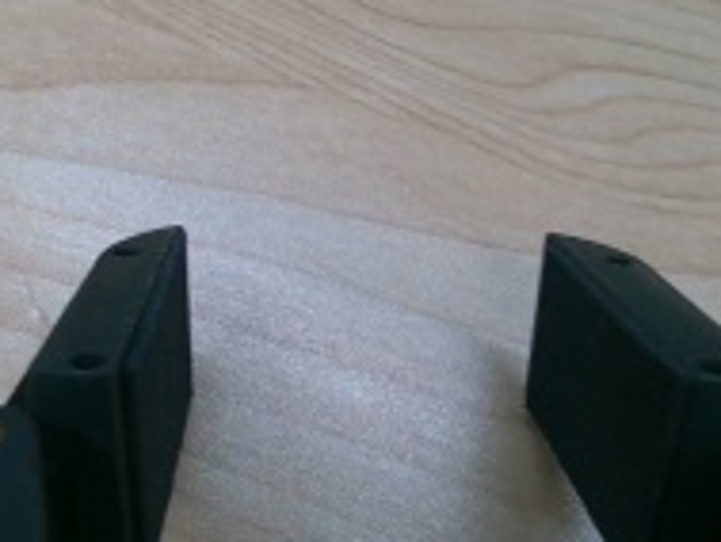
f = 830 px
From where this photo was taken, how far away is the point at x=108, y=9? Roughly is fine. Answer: 140 millimeters
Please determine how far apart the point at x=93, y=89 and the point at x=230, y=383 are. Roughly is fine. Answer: 56 millimeters
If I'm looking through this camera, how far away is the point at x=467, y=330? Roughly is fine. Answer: 116 millimeters
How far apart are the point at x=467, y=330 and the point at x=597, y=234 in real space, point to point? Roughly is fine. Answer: 27 millimeters
